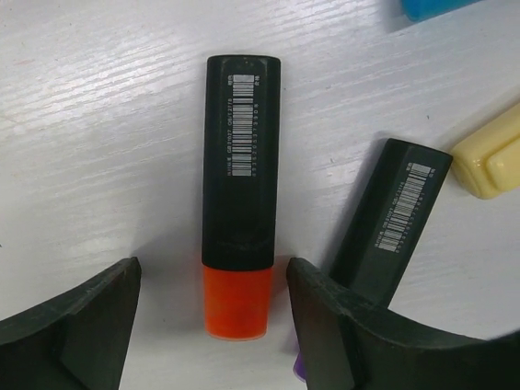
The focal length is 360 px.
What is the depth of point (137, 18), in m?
0.117
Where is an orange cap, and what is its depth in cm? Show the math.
Location: (236, 294)
Edge pixels: (205, 302), (268, 305)
Span in the image = √((268 - 205)² + (305 - 302)²) = 63 px
Real span ≈ 2.5 cm
Depth = focal length × real span / span in the image = 360 × 2.5 / 63 = 14.3 cm
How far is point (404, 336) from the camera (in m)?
0.069
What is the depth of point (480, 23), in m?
0.116
